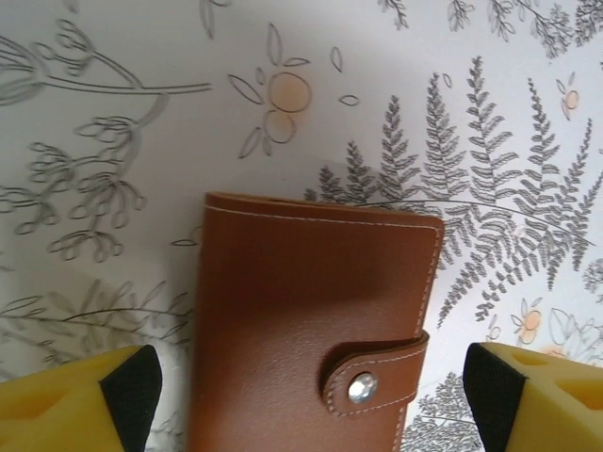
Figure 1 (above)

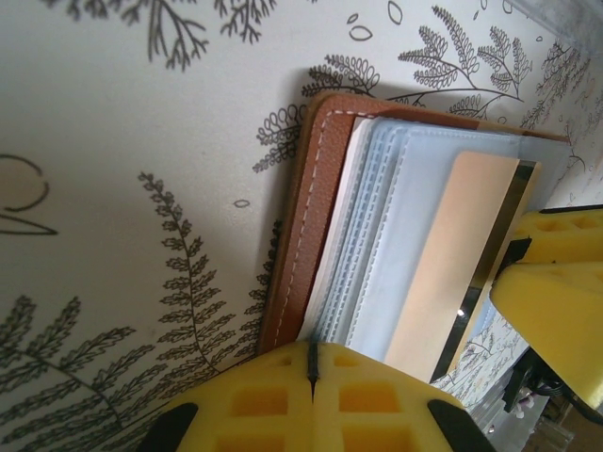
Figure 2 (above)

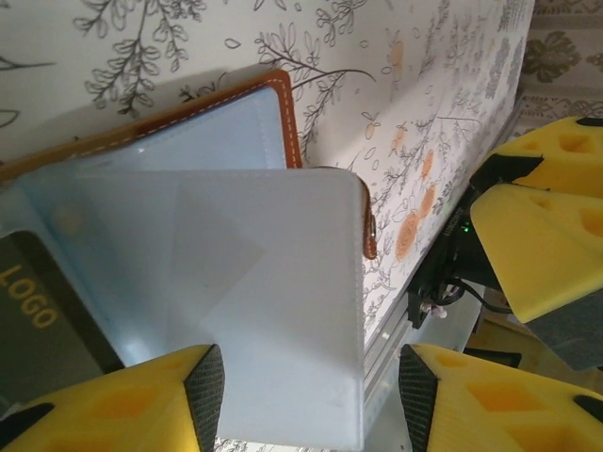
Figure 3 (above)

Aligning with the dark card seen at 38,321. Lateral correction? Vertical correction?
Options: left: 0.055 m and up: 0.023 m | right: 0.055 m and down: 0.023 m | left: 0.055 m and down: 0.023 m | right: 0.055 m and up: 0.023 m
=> left: 0.055 m and up: 0.023 m
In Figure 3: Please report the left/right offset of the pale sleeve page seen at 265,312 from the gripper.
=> left: 0.011 m
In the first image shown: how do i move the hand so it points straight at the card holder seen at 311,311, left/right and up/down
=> left: 0.000 m and up: 0.010 m
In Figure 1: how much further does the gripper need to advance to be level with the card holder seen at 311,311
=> 0.008 m
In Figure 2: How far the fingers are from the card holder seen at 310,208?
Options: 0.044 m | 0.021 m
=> 0.044 m
